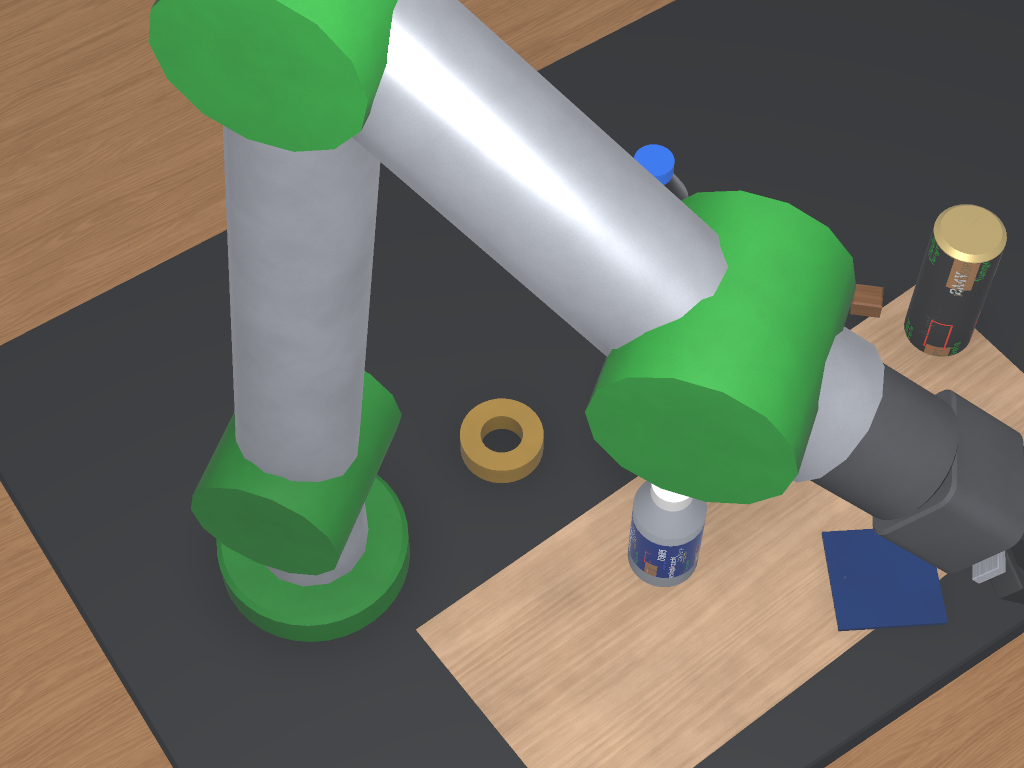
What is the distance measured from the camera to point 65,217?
269.7 cm

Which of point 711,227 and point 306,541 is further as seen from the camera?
point 306,541

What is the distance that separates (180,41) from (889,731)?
1660 millimetres

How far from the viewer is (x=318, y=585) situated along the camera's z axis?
1.354 meters

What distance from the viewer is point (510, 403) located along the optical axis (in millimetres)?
1453

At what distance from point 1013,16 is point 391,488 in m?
0.714

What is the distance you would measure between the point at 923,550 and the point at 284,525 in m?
0.433

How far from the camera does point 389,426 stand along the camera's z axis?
4.224 ft

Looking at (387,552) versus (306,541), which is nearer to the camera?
(306,541)

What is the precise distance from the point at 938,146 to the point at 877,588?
1.390ft

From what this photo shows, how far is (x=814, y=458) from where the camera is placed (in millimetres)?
937

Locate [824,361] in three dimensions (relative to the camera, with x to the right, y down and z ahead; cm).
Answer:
(15.0, -1.1, 91.7)

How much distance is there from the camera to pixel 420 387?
58.38 inches

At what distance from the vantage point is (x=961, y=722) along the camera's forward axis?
7.528 ft

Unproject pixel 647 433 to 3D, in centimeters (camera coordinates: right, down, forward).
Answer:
(6.5, 2.4, 91.7)

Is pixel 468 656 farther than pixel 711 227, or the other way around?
pixel 468 656

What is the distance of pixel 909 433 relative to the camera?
950 mm
